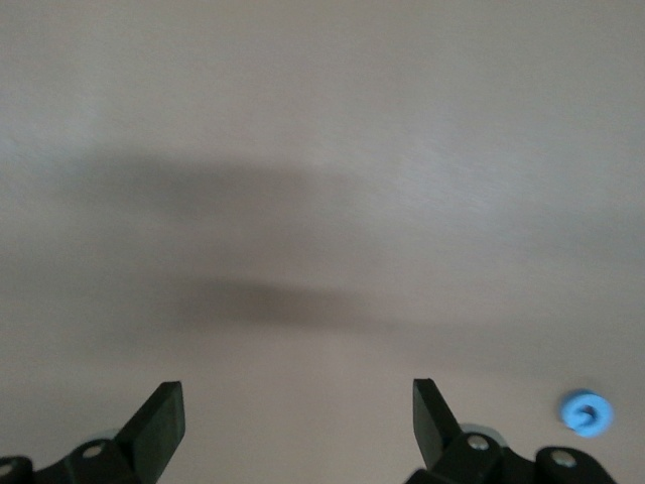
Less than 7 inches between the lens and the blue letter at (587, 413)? No
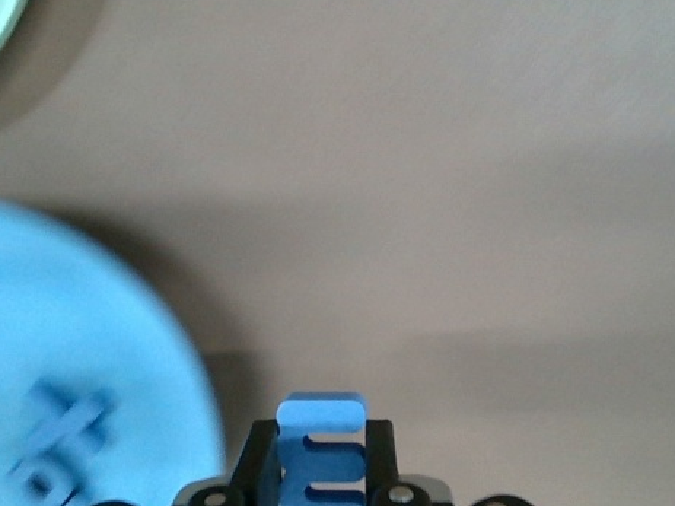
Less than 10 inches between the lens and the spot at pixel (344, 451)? Yes
